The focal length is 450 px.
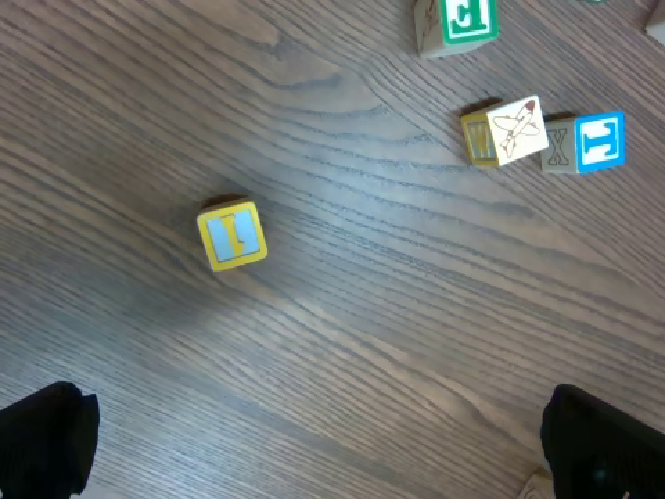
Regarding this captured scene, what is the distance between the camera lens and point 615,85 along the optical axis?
0.933 ft

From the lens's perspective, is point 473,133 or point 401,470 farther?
point 401,470

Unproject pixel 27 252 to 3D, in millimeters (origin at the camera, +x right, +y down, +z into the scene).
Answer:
(-165, 2, 231)

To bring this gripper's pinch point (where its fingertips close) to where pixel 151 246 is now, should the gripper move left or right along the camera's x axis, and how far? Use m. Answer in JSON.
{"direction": "left", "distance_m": 0.094}

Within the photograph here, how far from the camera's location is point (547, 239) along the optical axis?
295 millimetres

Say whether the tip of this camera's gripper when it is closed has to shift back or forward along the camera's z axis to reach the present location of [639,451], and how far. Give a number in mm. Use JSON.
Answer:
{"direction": "back", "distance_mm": 24}

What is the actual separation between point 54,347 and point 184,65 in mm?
172

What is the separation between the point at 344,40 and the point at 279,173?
0.080m

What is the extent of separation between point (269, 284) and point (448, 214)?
0.116m

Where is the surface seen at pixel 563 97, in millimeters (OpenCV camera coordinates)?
(139, -92, 279)

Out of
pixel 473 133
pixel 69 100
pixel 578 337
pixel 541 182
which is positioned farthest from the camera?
pixel 578 337

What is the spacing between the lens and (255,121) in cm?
24.4

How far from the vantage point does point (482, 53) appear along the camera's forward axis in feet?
0.865

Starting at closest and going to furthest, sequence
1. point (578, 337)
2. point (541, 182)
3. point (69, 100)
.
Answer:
point (69, 100), point (541, 182), point (578, 337)

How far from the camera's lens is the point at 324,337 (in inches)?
10.86

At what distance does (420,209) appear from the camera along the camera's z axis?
274 mm

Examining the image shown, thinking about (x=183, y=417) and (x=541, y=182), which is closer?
(x=183, y=417)

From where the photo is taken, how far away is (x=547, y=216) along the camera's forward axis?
0.292 m

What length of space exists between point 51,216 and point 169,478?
17.3cm

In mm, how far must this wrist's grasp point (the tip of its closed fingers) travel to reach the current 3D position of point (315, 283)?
174

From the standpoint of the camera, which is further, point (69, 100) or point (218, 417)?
point (218, 417)

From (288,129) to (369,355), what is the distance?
14.6cm

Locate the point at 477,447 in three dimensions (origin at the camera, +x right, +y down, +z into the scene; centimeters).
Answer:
(9.9, 13.6, 31.5)

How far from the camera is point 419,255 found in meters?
0.279

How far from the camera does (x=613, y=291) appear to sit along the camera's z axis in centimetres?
31.3

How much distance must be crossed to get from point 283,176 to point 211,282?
0.073 m

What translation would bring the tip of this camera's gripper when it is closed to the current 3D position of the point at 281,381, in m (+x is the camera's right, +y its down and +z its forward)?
(-0.025, 0.048, 0.180)
